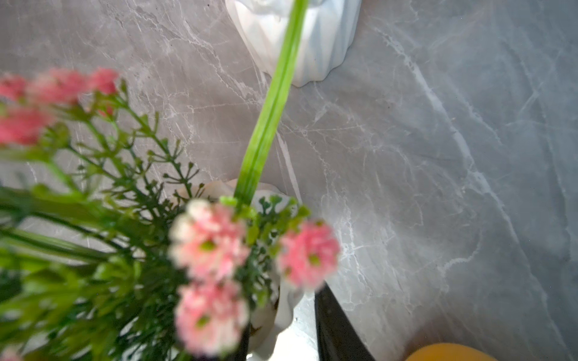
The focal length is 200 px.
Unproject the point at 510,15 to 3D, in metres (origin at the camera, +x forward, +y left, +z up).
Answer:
(0.152, -0.172, 0.113)

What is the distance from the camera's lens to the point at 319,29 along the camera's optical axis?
121 mm

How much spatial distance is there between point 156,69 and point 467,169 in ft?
0.94

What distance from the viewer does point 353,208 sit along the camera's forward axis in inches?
6.43

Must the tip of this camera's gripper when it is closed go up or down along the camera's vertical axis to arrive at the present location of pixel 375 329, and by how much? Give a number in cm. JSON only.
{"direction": "down", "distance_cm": 5.9}

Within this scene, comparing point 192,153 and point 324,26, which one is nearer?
point 324,26

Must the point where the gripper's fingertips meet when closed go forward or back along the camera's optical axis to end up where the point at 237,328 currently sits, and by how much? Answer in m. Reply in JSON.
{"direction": "back", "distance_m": 0.037}

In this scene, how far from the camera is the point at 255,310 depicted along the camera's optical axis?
0.274 feet

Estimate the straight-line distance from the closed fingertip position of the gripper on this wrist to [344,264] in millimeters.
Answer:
84

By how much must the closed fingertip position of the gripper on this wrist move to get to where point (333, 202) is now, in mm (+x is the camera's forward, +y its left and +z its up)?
(71, -41, 31)

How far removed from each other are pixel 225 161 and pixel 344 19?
0.13 metres

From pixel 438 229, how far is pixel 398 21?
0.16 metres

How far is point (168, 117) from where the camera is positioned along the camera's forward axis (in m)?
0.20

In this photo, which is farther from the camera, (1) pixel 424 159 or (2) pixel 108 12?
(2) pixel 108 12

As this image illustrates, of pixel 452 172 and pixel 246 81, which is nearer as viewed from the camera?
pixel 452 172

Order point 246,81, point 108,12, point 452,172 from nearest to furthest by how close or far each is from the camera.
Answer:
point 452,172 → point 246,81 → point 108,12

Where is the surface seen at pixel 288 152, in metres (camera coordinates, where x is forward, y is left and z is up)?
(0.175, -0.005, 0.020)

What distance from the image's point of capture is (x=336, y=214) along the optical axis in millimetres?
165

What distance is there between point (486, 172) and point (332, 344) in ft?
0.55

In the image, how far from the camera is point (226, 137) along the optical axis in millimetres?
187

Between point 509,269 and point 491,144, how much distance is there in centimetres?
8.4

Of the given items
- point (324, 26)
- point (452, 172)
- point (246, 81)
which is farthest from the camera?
point (246, 81)

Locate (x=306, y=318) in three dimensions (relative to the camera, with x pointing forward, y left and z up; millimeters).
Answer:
(165, -19, -108)

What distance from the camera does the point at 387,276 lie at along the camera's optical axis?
6.15 inches

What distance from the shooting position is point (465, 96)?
15.4 cm

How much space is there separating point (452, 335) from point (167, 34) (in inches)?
13.54

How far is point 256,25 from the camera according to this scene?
0.12 m
